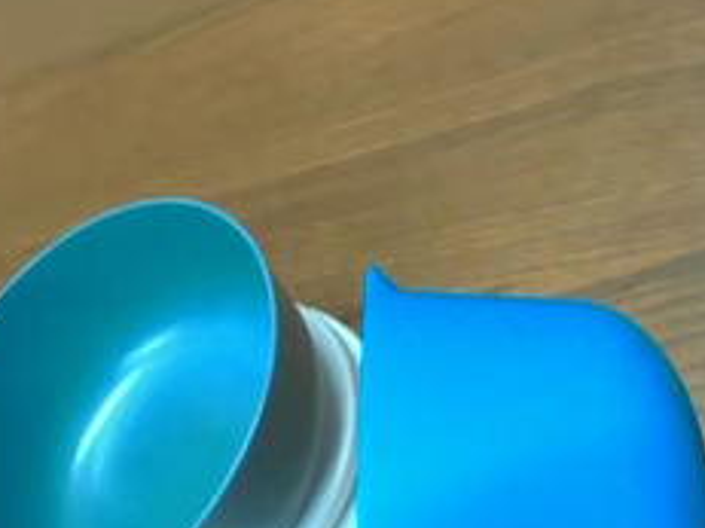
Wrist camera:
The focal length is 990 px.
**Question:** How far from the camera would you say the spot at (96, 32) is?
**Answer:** Around 27.0 in

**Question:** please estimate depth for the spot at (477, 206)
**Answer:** Around 17.6 in

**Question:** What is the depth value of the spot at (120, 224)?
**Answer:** Around 15.7 in

